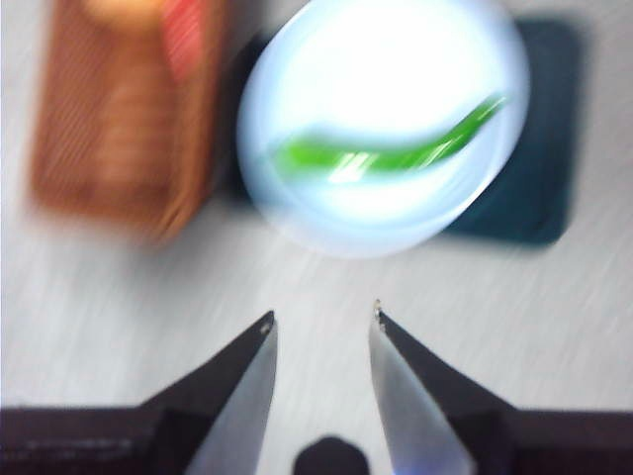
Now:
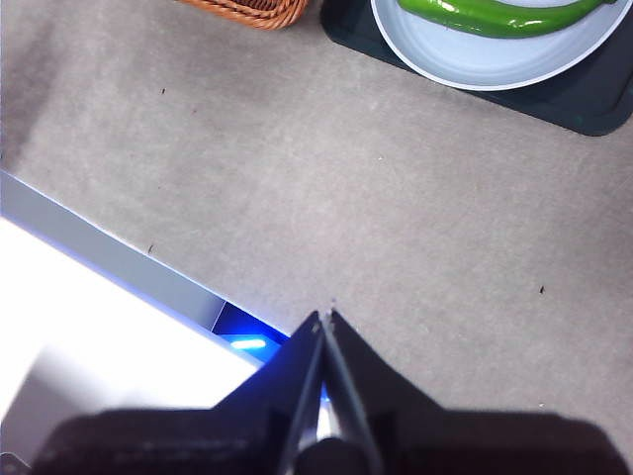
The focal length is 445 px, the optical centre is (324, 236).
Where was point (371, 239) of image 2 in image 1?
[335, 420]
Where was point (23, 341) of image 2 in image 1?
out of view
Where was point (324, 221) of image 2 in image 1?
[284, 407]
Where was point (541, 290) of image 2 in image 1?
hidden
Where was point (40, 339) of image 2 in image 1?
out of view
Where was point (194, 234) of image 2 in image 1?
hidden
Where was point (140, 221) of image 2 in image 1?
hidden
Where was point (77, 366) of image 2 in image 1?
out of view
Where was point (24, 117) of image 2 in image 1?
out of view
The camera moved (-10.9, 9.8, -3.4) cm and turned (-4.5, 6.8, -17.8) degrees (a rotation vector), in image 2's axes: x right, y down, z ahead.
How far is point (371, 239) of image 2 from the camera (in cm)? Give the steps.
In image 1: (335, 420)
Lens distortion: small
With the camera's turn undone = (335, 420) rotated by (4.5, -6.8, 17.8) degrees = (233, 369)
Shift in x = 233 − 371 = -138 px
Pixels from centre = 233 − 324 = -91 px
Depth = (focal length × move right − pixels from centre × move ahead) / shift = (445 × (-10.9) − (-91) × (-3.4)) / (-138) = (-4850.5 − 309.4) / (-138) = -5159.9 / (-138) = 37.4 cm
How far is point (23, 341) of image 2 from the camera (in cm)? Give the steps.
In image 1: out of view, so can't triangulate
Estimated depth ≈ 44.3 cm
